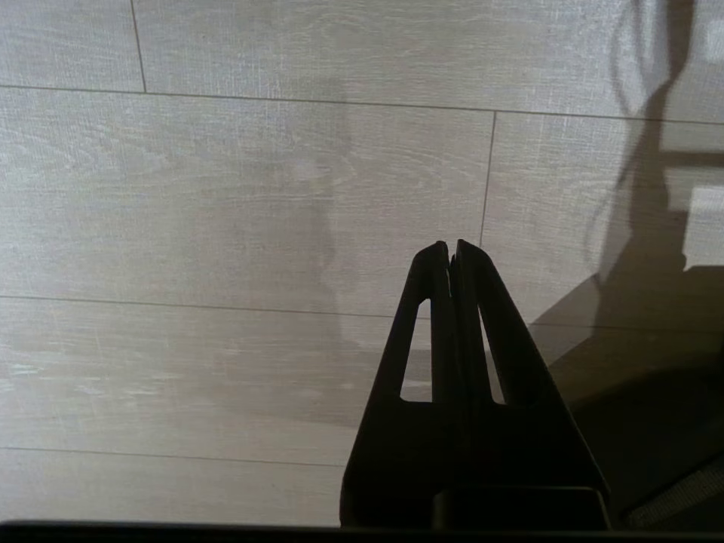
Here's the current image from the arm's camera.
[request] Pixel (476, 171) — depth?
[reply] 41.1 centimeters
[request] How far off is pixel (488, 231) from pixel (322, 219)?
[reply] 14.8 centimeters
[request] For this image, determine the depth of pixel (322, 219).
[reply] 44.5 centimeters
